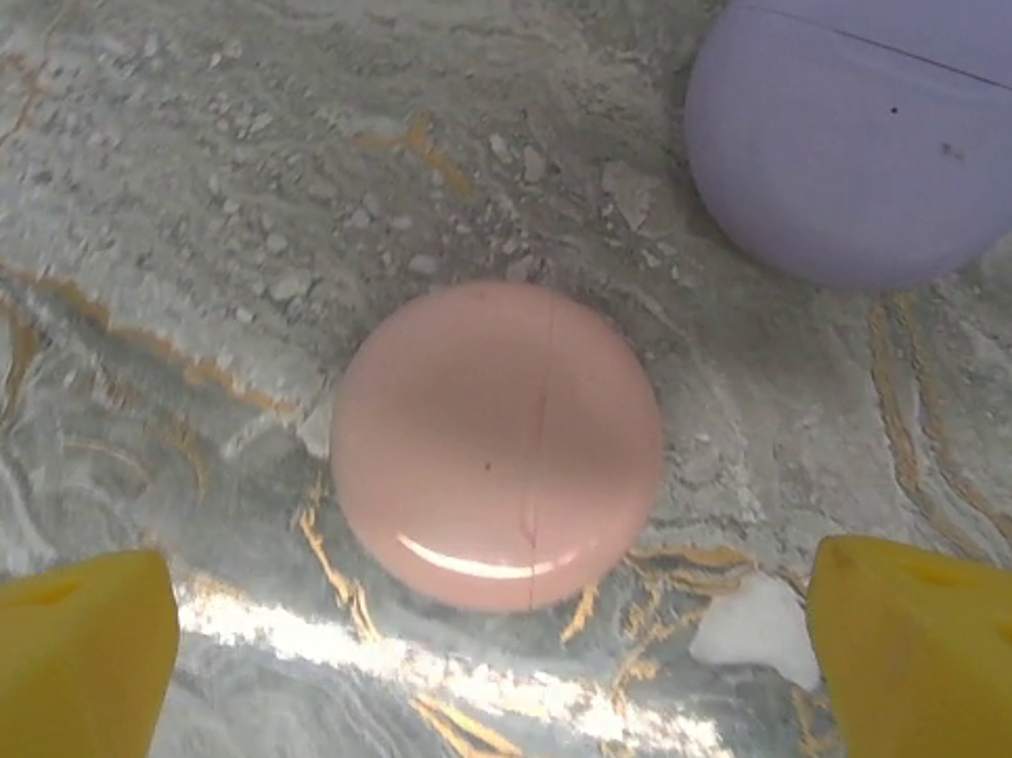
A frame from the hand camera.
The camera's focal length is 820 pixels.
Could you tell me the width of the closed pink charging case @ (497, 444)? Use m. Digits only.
0.048
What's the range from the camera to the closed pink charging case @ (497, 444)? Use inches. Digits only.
4.5
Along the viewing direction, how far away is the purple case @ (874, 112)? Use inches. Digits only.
4.2
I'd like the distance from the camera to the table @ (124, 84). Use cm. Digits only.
13.5
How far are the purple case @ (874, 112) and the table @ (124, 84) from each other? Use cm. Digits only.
11.5
